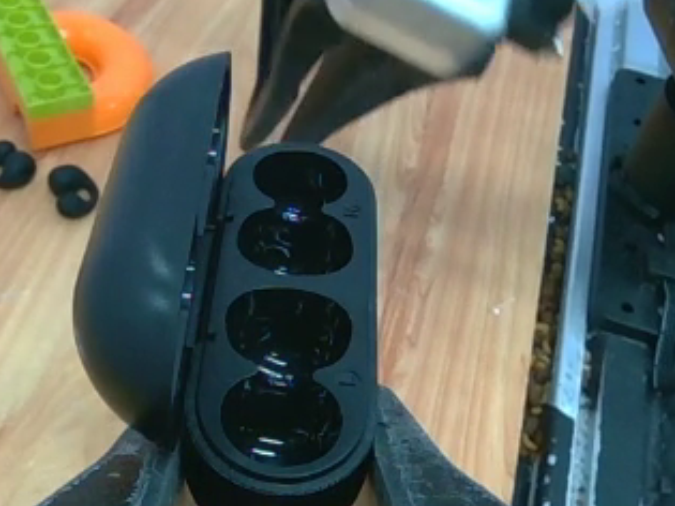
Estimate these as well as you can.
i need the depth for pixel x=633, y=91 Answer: Around 0.547 m
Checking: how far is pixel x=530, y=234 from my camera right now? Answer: Around 0.470 m
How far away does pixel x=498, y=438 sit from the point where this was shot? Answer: Around 0.387 m
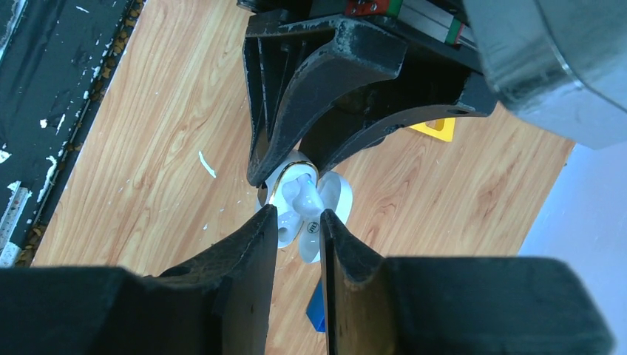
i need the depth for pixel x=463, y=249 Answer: Around 0.542 m
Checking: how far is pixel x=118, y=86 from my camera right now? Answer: Around 0.294 m
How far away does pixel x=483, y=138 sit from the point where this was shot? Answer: Around 0.495 m
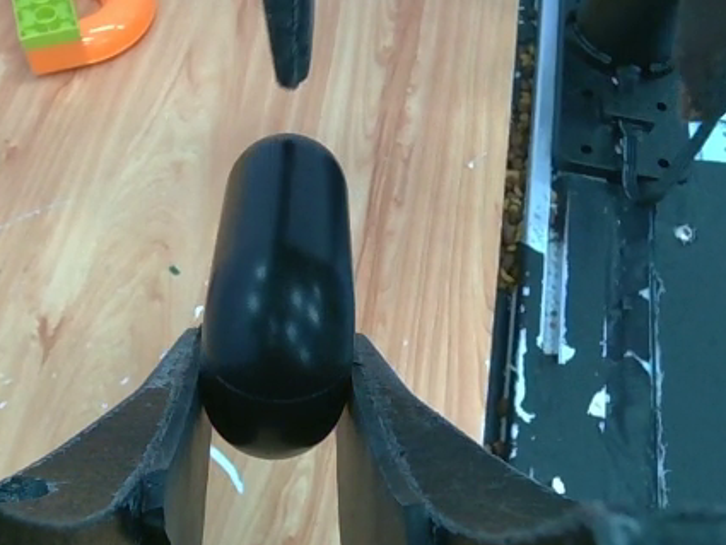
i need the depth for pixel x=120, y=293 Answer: Around 0.344 m
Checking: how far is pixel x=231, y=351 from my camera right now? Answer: Around 0.108 m
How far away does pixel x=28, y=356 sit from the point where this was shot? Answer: Around 0.323 m
